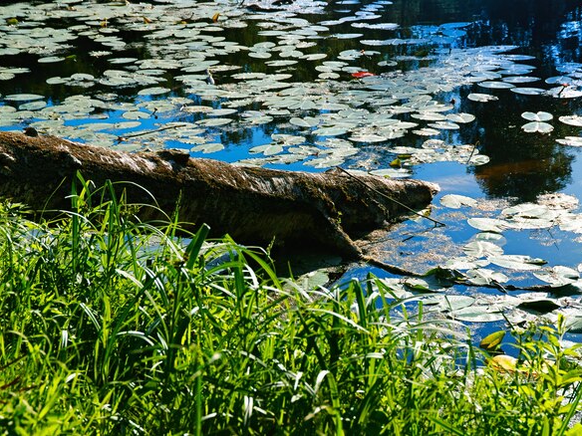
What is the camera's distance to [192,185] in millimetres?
6372

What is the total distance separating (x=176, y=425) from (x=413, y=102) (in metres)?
8.28

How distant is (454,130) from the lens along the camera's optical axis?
9998 mm

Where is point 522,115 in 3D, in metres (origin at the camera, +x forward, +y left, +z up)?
(10.23, -1.63, 0.72)

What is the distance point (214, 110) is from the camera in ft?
34.8

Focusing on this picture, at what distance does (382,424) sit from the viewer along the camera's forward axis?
2931mm

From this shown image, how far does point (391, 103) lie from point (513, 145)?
1.59 meters

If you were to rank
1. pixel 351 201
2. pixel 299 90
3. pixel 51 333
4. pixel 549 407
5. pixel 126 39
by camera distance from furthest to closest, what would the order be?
pixel 126 39 → pixel 299 90 → pixel 351 201 → pixel 51 333 → pixel 549 407

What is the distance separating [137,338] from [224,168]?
330 centimetres

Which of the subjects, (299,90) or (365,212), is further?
(299,90)

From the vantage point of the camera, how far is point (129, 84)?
12.0m

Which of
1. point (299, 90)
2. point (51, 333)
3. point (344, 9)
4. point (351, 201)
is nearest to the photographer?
point (51, 333)

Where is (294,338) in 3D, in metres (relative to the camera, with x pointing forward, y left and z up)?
(3.35, -0.01, -0.28)

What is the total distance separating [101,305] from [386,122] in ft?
20.7

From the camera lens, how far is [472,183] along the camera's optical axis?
840cm

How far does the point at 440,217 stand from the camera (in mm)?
7608

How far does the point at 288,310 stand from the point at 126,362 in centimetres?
40

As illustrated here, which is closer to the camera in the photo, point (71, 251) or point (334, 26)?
point (71, 251)

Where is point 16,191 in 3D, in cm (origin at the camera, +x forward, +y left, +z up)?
(569, 107, 10)

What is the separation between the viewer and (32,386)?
2558mm

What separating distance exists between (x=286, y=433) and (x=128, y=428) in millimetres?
333

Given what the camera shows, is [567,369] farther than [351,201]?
No

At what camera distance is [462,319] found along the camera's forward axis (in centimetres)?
546
